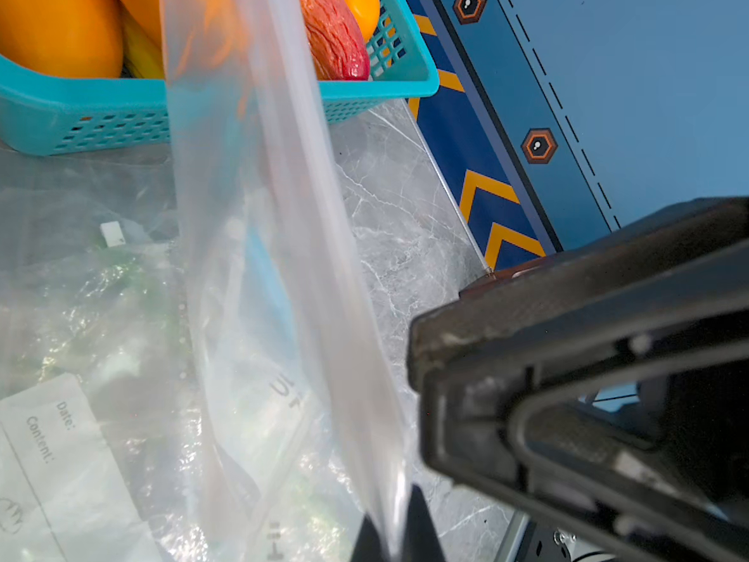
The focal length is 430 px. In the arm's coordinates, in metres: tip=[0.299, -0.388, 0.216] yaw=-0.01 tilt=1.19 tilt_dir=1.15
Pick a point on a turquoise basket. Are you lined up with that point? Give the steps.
Turquoise basket: at (76, 111)
Going straight down, the gripper lands at: (399, 506)
Gap right in the image ≈ -0.085 m
Gap up in the image ≈ 0.129 m
Image right, in the arm's axes = (cos(yaw), sin(yaw)) = (cos(-0.01), sin(-0.01)) = (1.000, -0.010)
Image up, in the arm's axes = (-sin(yaw), cos(yaw)) = (0.010, 1.000)
Move = gap right × image right + gap up × image up = -0.085 × (1.000, -0.010) + 0.129 × (0.010, 1.000) = (-0.084, 0.130) m
New position = tip + move = (0.299, -0.388) + (-0.084, 0.130) = (0.215, -0.258) m
Length of the move = √((-0.084)² + 0.130²) = 0.155 m
Lined up (within 0.02 m)? 0.155 ≥ 0.02, so no
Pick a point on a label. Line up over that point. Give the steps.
Label: at (26, 465)
Going straight down, the gripper lands at: (399, 506)
Gap right in the image ≈ -0.046 m
Gap up in the image ≈ 0.023 m
Image right, in the arm's axes = (cos(yaw), sin(yaw)) = (cos(-0.01), sin(-0.01)) = (1.000, -0.010)
Image up, in the arm's axes = (-sin(yaw), cos(yaw)) = (0.010, 1.000)
Move = gap right × image right + gap up × image up = -0.046 × (1.000, -0.010) + 0.023 × (0.010, 1.000) = (-0.046, 0.023) m
New position = tip + move = (0.299, -0.388) + (-0.046, 0.023) = (0.253, -0.365) m
Length of the move = √((-0.046)² + 0.023²) = 0.051 m
Lined up before the move (within 0.02 m)? 0.051 ≥ 0.02, so no
